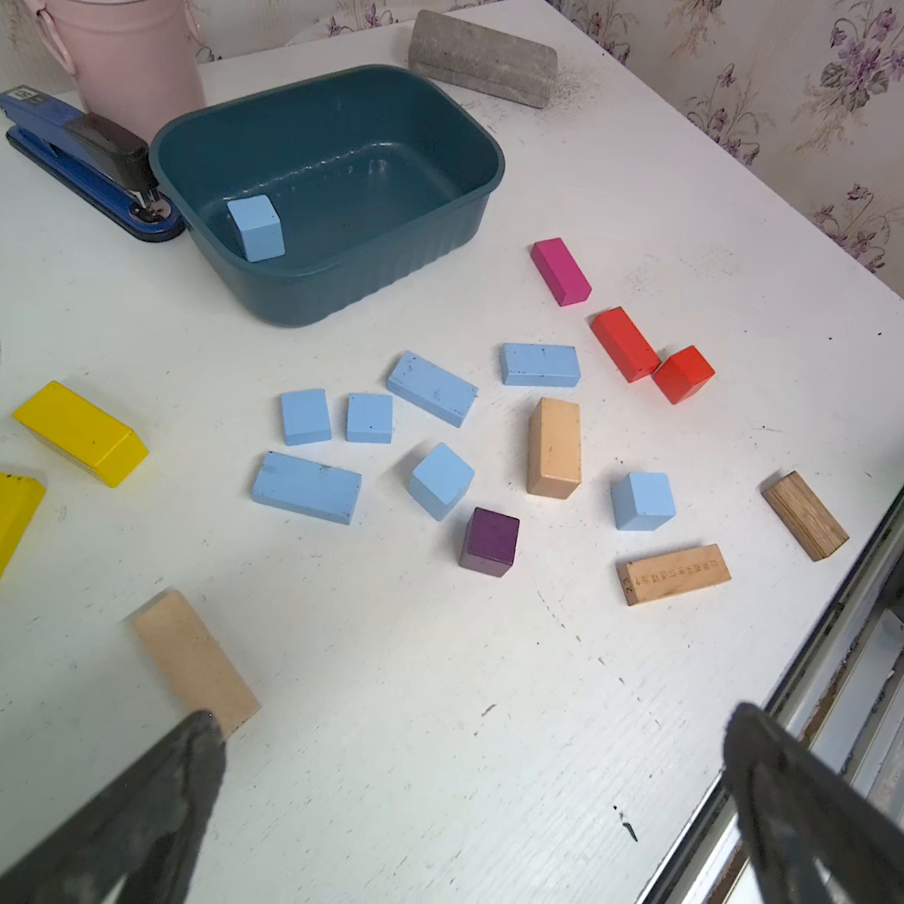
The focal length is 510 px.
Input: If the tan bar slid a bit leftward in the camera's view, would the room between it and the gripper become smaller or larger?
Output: Larger.
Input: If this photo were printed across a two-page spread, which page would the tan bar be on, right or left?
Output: Left.
